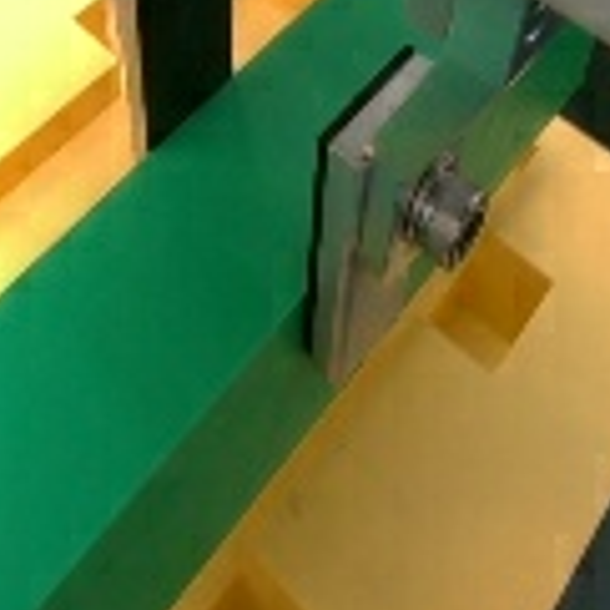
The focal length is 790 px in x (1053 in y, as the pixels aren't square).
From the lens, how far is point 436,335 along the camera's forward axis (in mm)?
209

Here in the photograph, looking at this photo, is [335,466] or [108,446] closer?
[108,446]

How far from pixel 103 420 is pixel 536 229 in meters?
0.156

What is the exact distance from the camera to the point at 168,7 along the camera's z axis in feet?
0.442

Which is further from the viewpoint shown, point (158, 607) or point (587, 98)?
point (587, 98)

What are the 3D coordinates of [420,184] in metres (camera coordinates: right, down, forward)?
(0.016, -0.012, 0.115)

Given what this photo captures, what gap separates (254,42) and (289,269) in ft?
0.545

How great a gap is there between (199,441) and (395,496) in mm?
79

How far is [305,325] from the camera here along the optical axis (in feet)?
0.433

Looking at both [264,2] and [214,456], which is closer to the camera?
[214,456]

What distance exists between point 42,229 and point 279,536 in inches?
4.08

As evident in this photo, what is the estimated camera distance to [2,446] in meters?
0.108

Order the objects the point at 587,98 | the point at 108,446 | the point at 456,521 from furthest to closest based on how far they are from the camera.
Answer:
the point at 587,98
the point at 456,521
the point at 108,446

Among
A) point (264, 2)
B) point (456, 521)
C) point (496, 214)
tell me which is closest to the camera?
point (456, 521)

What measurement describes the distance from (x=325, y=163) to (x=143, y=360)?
0.035 metres

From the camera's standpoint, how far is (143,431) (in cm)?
11.2

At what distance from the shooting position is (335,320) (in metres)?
0.125

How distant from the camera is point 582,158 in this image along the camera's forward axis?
25.0 cm

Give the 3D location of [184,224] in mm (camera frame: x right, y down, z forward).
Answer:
(-21, -10, 133)

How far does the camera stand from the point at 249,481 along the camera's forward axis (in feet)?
0.455

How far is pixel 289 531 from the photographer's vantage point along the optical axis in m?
0.177

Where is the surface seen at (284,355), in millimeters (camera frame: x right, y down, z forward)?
(-4, 6, 130)

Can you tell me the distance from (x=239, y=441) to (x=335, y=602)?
0.180ft
